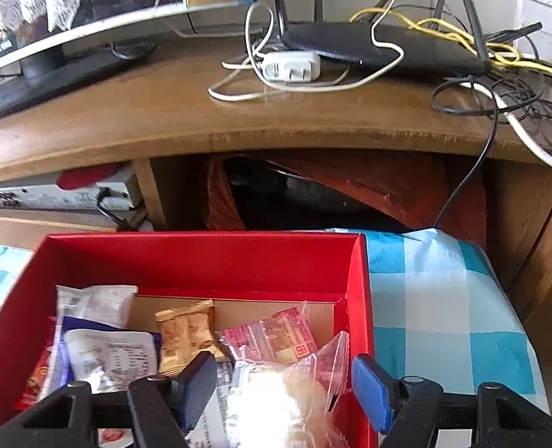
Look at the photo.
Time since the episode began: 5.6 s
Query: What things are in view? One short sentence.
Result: I can see a red box, several wrapped packets, a checked cloth, a wooden shelf, cables and a black gripper.
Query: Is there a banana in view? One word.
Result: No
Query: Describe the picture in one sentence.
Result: A gripper is held over a red box of wrapped packets, with a wooden shelf carrying cables and dark electronics behind it.
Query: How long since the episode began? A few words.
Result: 5.6 seconds
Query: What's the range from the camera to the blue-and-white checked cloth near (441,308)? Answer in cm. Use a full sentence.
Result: In this image, the depth of the blue-and-white checked cloth near (441,308) is roughly 27.5cm.
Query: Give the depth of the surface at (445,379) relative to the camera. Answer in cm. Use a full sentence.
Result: By my estimate, the surface at (445,379) is 23.0cm from the camera.
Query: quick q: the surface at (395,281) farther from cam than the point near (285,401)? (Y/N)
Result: Y
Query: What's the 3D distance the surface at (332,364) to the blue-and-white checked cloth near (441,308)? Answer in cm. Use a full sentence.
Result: The blue-and-white checked cloth near (441,308) lies at a distance from the surface at (332,364) of about 15.7cm.
